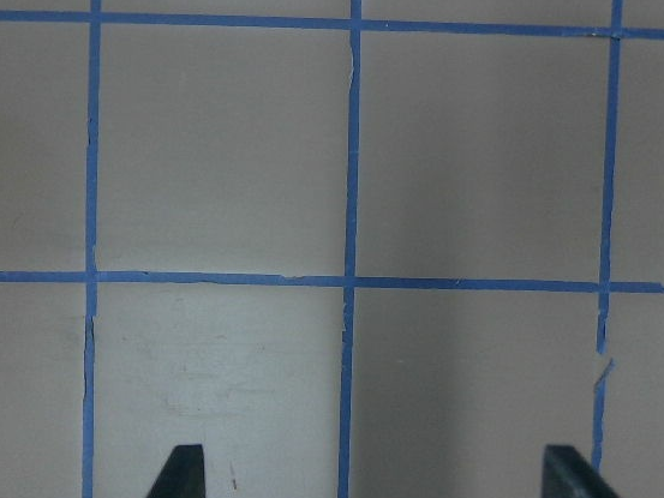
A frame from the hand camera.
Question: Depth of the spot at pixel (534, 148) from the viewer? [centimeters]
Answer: 51.6cm

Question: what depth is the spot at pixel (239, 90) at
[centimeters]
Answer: 50.8cm

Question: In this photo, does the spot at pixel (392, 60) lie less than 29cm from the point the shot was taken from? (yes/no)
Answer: no

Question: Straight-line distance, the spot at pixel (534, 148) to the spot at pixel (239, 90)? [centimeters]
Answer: 27.7cm

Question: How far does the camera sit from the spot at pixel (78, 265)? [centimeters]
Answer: 50.8cm

